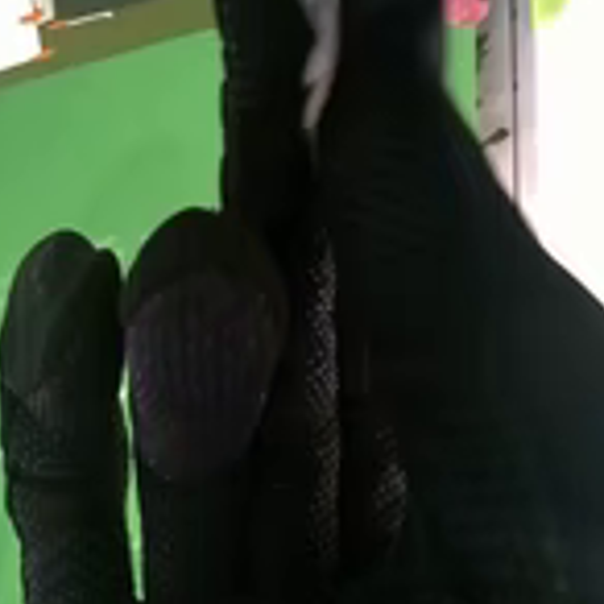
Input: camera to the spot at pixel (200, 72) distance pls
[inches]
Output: 45.8 in
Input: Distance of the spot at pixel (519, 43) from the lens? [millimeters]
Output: 2657 mm
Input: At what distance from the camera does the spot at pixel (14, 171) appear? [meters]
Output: 1.004 m
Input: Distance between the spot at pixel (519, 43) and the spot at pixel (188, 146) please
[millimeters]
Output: 2134 mm
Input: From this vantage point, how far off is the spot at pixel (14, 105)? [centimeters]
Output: 98.5 cm
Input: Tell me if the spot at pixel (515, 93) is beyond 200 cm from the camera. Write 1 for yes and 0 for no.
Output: 1
